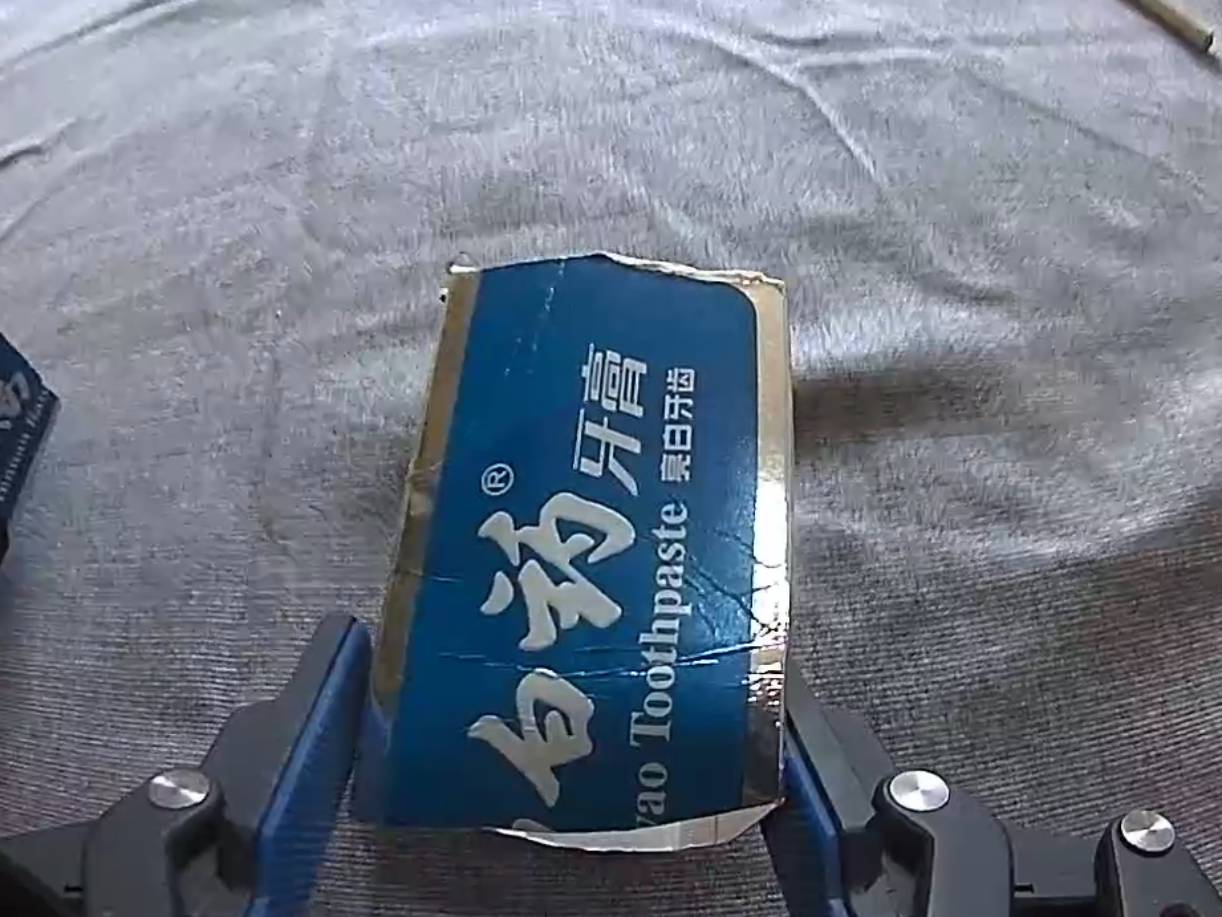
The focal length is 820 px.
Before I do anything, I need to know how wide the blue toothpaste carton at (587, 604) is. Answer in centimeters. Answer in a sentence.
The physical width of the blue toothpaste carton at (587, 604) comes out to 5.2 cm.
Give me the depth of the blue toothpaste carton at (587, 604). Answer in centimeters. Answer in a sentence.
Judging by eye, the blue toothpaste carton at (587, 604) is 10.0 cm from the camera.
